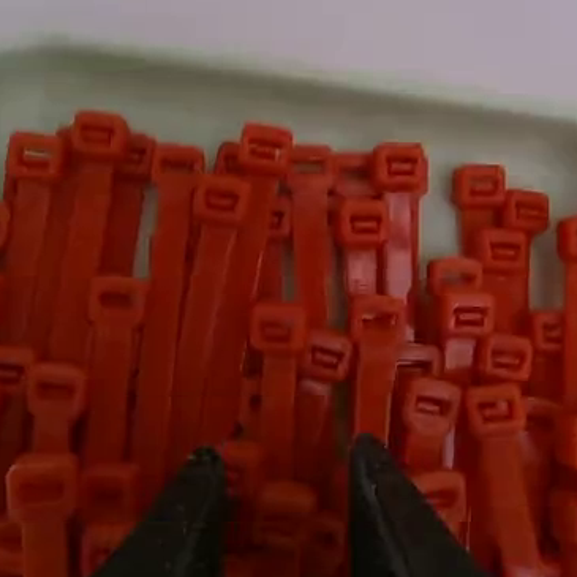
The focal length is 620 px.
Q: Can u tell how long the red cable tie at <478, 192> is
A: 0.5 in
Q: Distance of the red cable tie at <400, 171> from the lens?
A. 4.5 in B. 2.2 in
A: A.
